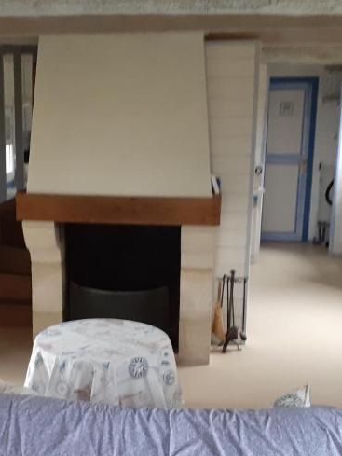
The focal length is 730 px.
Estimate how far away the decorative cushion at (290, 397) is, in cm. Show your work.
Edge pixels: (273, 403), (311, 403)
Real size ≈ 15.3 cm
Size in the image = 311 - 273 = 38 px
Distance from the camera = focal length * real size / size in the image = 730 * 15.3 / 38 = 293.9 cm
